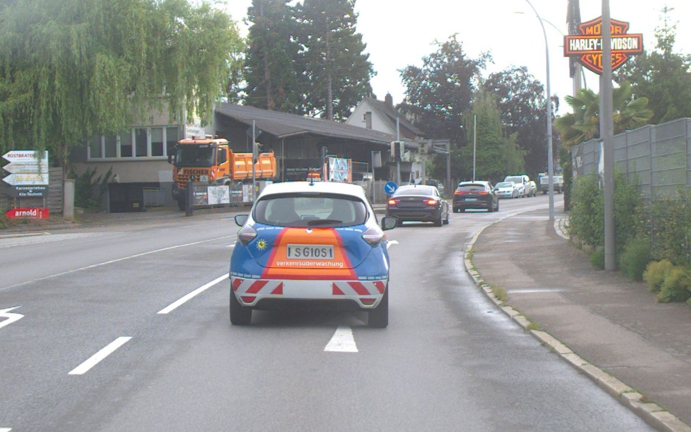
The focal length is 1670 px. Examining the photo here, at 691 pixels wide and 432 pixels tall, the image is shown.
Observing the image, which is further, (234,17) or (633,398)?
(234,17)

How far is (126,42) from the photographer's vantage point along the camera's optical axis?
69261mm

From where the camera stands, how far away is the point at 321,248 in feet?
55.2

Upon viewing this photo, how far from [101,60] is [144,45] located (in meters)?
1.91

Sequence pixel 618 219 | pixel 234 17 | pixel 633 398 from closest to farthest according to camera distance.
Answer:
1. pixel 633 398
2. pixel 618 219
3. pixel 234 17

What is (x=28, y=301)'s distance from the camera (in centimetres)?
2042

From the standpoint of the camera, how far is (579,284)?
23448mm

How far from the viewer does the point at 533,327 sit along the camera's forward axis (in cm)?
1779

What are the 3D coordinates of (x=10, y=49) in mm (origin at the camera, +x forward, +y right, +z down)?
(68551, -13850, -6824)

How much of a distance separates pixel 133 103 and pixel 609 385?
5716 cm

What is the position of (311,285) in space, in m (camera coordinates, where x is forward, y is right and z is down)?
(16.77, -0.34, 0.69)

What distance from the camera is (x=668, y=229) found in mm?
23299

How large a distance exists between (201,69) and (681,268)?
2093 inches

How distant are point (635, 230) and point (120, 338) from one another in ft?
40.8

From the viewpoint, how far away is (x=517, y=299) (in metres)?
21.0

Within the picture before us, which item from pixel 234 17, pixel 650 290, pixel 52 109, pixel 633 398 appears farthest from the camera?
pixel 234 17

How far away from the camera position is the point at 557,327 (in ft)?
56.3

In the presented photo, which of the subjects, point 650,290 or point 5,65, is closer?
point 650,290

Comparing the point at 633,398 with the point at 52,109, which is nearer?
the point at 633,398

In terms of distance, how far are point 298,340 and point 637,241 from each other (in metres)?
11.1

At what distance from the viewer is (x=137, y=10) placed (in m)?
68.4

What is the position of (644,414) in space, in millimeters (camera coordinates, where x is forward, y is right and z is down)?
(11005, 1959, 1296)

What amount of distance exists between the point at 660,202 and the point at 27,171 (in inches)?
1846
